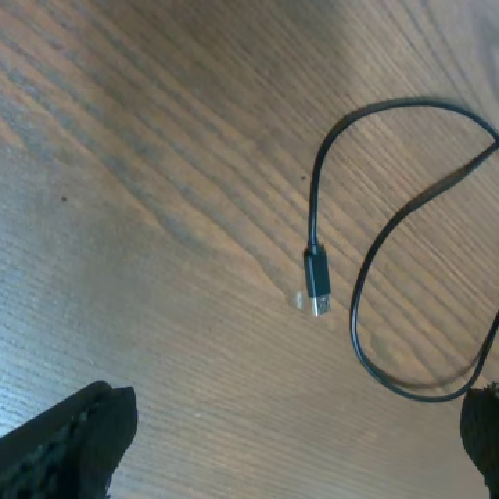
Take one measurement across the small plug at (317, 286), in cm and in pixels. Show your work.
Actual span ≈ 4.6 cm
Opposite edges: (313, 246), (321, 313)
Apparent span = √((321 - 313)² + (313 - 246)²) = 67 px
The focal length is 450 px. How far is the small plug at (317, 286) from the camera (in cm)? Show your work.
Depth = focal length × actual span / apparent span = 450 × 4.6 / 67 = 30.9 cm
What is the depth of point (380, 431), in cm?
34.6
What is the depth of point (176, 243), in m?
0.242
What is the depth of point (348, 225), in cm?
29.9
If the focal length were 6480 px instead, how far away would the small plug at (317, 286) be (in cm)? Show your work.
Depth = focal length × actual span / apparent span = 6480 × 4.6 / 67 = 444.9 cm
